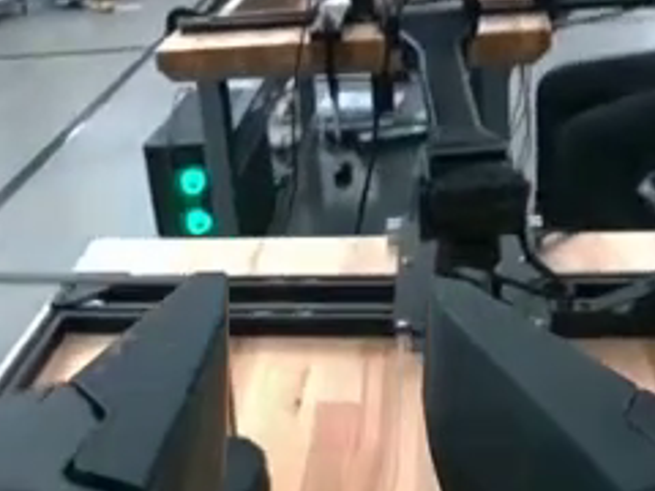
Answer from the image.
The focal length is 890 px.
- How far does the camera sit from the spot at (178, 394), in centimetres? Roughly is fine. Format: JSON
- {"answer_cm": 7}
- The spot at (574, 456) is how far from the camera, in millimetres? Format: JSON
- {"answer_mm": 68}
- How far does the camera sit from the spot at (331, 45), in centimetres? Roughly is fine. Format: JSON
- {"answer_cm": 174}
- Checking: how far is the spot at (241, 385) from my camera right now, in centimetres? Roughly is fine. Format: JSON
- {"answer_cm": 75}
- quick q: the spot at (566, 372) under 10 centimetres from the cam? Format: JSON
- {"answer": true}
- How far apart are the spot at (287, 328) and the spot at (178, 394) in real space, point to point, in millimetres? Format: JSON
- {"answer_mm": 735}
